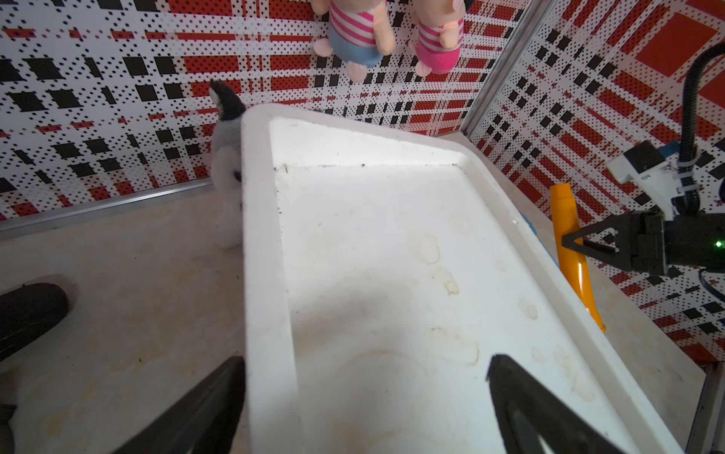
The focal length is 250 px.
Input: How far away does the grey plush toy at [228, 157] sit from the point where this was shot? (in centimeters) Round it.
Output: 25 centimeters.
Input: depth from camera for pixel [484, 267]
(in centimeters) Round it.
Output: 16 centimeters.
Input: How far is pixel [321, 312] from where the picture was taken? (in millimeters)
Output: 109 millimeters.
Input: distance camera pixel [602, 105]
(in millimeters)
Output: 520 millimeters.
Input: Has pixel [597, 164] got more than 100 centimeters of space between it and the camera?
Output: No.
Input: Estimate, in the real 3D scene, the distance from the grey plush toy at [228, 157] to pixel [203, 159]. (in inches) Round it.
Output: 9 inches.
